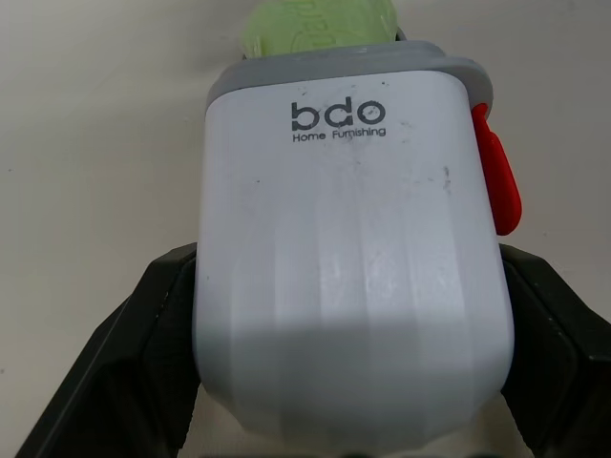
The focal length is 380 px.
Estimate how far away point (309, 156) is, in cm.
7.5
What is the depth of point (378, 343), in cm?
6.2
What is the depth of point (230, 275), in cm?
6.7
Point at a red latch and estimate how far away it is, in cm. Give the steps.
Position in the image: (506, 202)
Endpoints: (484, 104), (512, 231)
Apparent size = √((512 - 484)² + (231 - 104)²) = 130 px
Physical size ≈ 3.2 cm
Distance = focal length × physical size / apparent size = 380 × 3.2 / 130 = 9.4 cm
